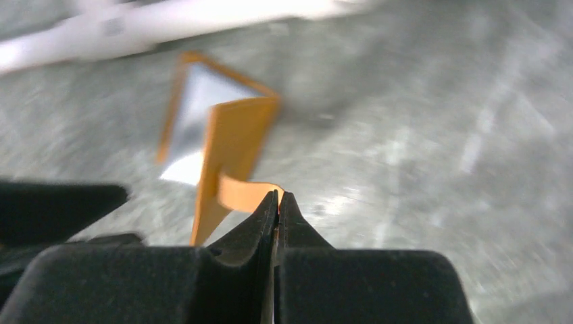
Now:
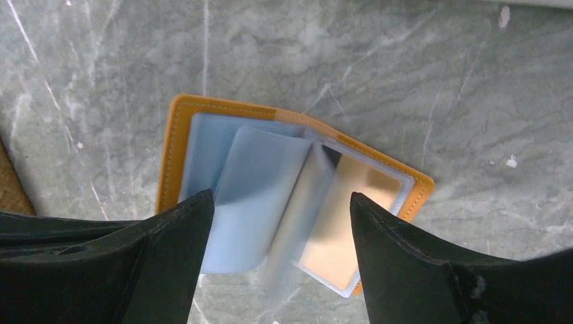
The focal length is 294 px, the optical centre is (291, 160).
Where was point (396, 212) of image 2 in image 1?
[274, 176]
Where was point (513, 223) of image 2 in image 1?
[347, 158]
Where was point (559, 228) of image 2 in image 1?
[373, 151]
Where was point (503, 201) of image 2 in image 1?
[334, 144]
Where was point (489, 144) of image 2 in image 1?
[308, 109]
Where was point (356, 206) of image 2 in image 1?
on the gripper
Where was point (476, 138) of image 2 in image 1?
[299, 107]
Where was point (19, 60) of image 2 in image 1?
[6, 151]
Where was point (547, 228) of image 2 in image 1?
[367, 154]
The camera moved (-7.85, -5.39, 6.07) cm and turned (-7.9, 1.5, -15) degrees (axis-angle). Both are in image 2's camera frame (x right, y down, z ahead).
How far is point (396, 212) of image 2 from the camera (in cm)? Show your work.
Same point in image 1: (274, 176)
Lens distortion: small
Corrected for the turn = (274, 176) rotated by (7.9, -1.5, 15) degrees = (268, 130)
Parallax in x = 268 - 396 = -128 px
Pixels from centre = 268 - 291 = -23 px
Depth = (focal length · move right - pixels from centre · move ahead) / parallax = (294 · (-7.85) - (-23) · 6.07) / (-128) = (-2307.9 - (-139.61)) / (-128) = -2168.29 / (-128) = 16.9 cm
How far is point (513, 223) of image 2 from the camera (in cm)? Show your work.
Same point in image 1: (347, 158)
Lens distortion: small
Corrected for the turn = (347, 158) rotated by (7.9, -1.5, 15) degrees = (343, 131)
Parallax in x = 343 - 513 = -170 px
Pixels from centre = 343 - 291 = 52 px
Depth = (focal length · move right - pixels from centre · move ahead) / parallax = (294 · (-7.85) - 52 · 6.07) / (-170) = (-2307.9 - 315.64) / (-170) = -2623.54 / (-170) = 15.4 cm
